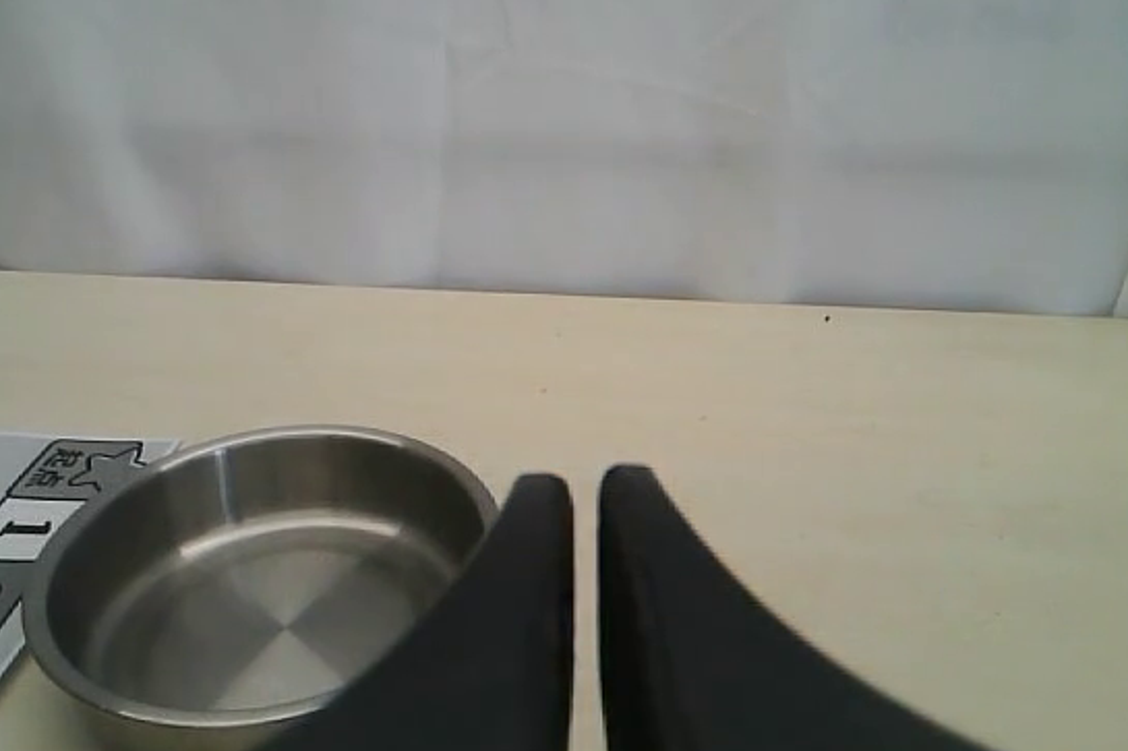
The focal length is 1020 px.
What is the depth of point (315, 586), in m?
0.45
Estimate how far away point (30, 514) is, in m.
0.49
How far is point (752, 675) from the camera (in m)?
0.07
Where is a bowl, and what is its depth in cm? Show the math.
Position in the image: (212, 596)
Opposite edges: (63, 690), (449, 457)
Size in pixels = √((449 − 63)² + (690 − 457)²) = 451 px
True size ≈ 17.8 cm
Depth = focal length × true size ÷ size in pixels = 1020 × 17.8 ÷ 451 = 40.3 cm
